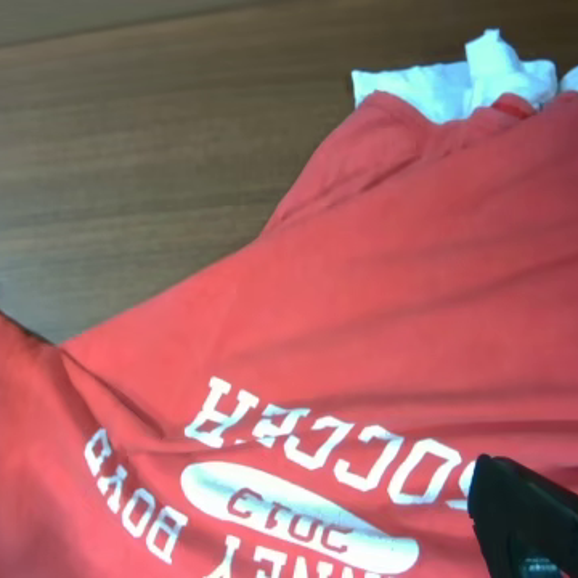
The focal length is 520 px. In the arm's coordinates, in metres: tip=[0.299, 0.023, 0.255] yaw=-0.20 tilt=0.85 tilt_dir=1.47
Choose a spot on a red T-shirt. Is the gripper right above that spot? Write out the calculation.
Red T-shirt: pixel (480, 302)
Going straight down, the gripper lands at: (280, 507)
Gap right in the image ≈ 0.147 m
Gap up in the image ≈ 0.135 m
Image right, in the arm's axes = (cos(yaw), sin(yaw)) = (cos(-0.20), sin(-0.20)) = (0.980, -0.199)
Image up, in the arm's axes = (-sin(yaw), cos(yaw)) = (0.199, 0.980)
Move = gap right · image right + gap up · image up = 0.147 · (0.980, -0.199) + 0.135 · (0.199, 0.980) = (0.171, 0.103) m
Goal = tip + move = (0.299, 0.023) + (0.171, 0.103) = (0.470, 0.126) m
Distance to move = √(0.171² + 0.103²) = 0.200 m
Lined up (within 0.02 m)? 0.200 ≥ 0.02, so no
